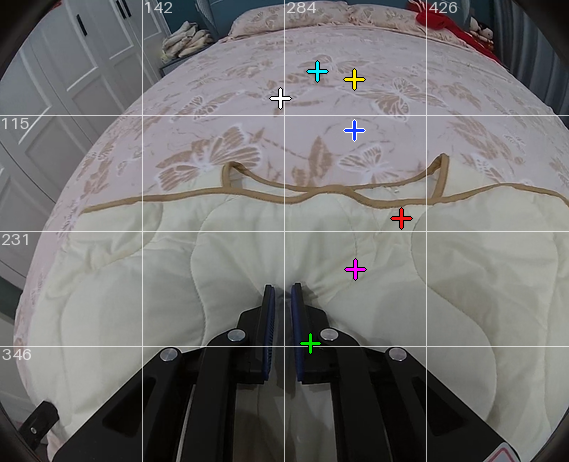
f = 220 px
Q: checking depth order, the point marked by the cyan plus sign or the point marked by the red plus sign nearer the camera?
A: The point marked by the red plus sign.
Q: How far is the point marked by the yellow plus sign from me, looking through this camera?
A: About 27.4 cm.
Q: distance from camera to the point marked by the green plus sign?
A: About 7.5 cm.
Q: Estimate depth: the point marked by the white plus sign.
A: About 26.7 cm.
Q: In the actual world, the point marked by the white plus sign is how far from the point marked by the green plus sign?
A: About 30.5 cm.
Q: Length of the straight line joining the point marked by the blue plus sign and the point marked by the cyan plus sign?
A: About 22.0 cm.
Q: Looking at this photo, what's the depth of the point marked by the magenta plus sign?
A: About 11.8 cm.
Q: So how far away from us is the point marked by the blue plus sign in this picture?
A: About 20.2 cm.
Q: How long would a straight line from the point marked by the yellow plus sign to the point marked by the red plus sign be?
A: About 28.9 cm.
